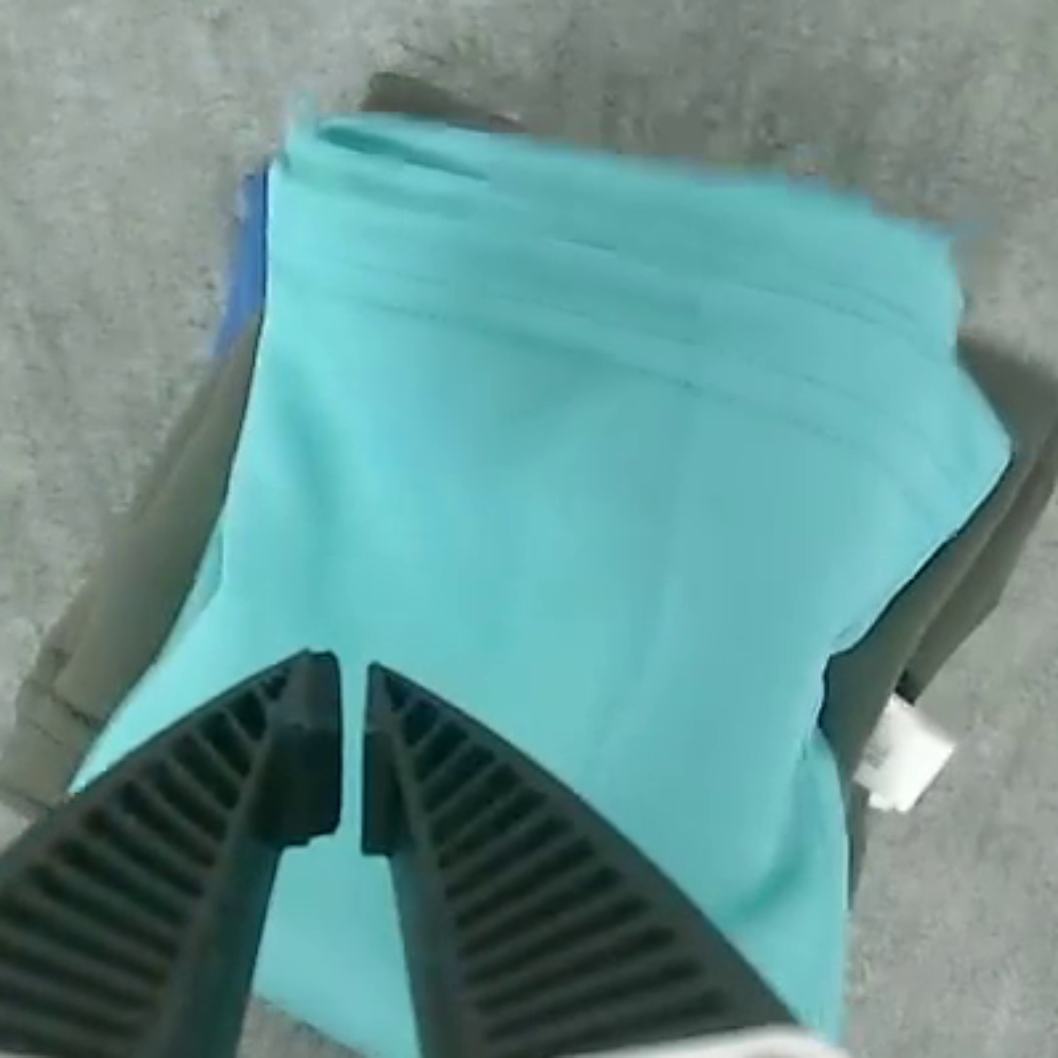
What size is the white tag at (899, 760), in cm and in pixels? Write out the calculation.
Real size ≈ 1.8 cm
Opposite edges: (872, 807), (925, 718)
Size in the image = √((925 − 872)² + (807 − 718)²) = 104 px
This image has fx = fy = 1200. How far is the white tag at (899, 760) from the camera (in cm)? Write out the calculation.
Distance = focal length × real size / size in the image = 1200 × 1.8 / 104 = 20.8 cm
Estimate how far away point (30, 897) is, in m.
0.092
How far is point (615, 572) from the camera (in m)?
0.192
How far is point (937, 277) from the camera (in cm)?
19.9
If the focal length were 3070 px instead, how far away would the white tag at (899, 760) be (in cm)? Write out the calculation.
Distance = focal length × real size / size in the image = 3070 × 1.8 / 104 = 53.1 cm
